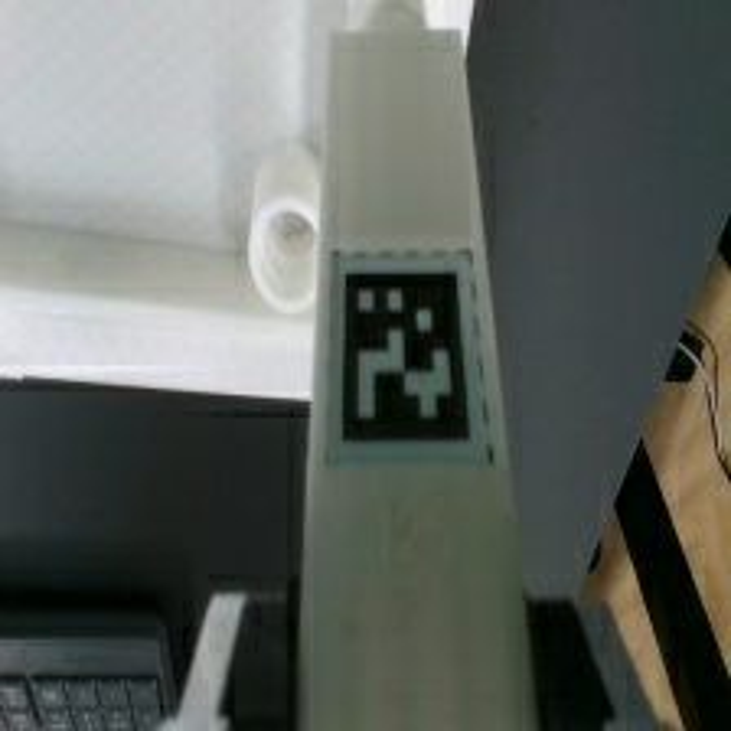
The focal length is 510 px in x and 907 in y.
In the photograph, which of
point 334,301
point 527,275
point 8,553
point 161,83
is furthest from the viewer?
point 8,553

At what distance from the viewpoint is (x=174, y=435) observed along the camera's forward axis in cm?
27.6

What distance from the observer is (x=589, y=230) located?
9.92 inches

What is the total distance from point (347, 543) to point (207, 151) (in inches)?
6.44

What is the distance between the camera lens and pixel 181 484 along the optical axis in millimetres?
291

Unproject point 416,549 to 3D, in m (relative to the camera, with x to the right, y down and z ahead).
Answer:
(0.007, 0.016, 0.075)

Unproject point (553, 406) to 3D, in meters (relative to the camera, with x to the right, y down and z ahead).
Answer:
(0.104, 0.015, 0.296)

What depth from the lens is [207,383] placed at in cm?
22.5

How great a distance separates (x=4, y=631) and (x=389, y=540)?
1.072ft

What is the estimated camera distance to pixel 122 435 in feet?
0.896

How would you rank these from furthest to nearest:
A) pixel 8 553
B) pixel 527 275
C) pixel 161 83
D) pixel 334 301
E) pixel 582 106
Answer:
pixel 8 553 → pixel 527 275 → pixel 582 106 → pixel 161 83 → pixel 334 301

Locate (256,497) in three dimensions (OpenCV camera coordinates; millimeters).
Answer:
(-67, 45, 300)

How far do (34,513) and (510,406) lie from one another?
0.884 ft

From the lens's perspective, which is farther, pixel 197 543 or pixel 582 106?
pixel 197 543

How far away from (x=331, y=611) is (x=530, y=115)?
0.189 m

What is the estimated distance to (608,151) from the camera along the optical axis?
0.776 ft

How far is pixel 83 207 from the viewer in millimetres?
216

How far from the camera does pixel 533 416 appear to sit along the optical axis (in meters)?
0.298

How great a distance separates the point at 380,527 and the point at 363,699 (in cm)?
1.4

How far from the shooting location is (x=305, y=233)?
225 mm

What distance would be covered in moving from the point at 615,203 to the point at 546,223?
3.3cm

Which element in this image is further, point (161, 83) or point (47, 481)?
point (47, 481)

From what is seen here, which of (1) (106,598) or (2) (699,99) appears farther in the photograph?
(1) (106,598)
